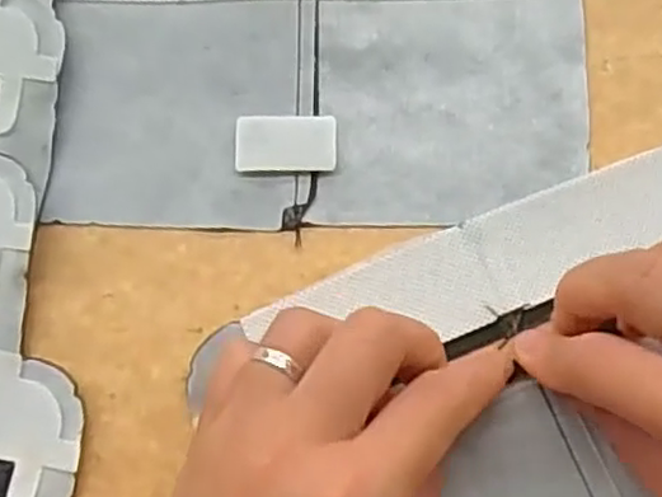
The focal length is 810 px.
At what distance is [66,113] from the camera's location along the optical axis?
271 mm

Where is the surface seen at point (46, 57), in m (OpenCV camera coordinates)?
(-0.094, -0.063, 0.270)

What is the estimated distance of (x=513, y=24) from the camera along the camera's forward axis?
0.268 meters

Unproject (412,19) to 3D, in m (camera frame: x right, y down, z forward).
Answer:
(0.028, -0.078, 0.271)

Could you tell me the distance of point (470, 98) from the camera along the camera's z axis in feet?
0.876

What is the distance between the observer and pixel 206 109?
0.889ft

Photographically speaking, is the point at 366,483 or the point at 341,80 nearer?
the point at 366,483

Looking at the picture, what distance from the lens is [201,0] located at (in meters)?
0.280

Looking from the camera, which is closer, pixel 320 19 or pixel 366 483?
pixel 366 483

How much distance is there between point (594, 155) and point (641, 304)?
0.075 metres

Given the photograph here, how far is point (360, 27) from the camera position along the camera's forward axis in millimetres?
272

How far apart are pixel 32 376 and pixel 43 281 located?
0.030 meters

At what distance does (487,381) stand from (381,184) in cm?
7.4

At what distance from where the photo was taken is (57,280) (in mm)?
265

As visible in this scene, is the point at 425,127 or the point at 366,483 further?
the point at 425,127

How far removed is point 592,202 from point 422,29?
0.081 m

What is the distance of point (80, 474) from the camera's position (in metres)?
0.252

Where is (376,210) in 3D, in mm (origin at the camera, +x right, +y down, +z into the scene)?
(15, -13, 264)

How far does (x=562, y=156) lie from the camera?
0.262m

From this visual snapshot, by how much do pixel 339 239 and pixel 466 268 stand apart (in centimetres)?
4.2

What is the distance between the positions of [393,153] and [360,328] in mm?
75
